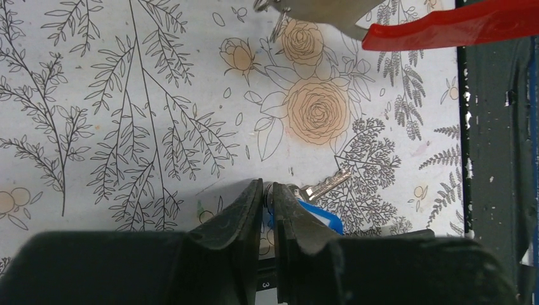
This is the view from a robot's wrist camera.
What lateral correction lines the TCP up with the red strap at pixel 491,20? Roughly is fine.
Close to 8 cm right.
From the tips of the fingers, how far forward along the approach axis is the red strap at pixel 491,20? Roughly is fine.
About 2 cm.
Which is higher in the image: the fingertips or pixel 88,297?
In the image, the fingertips appear higher than pixel 88,297.
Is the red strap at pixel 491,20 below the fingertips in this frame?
No.
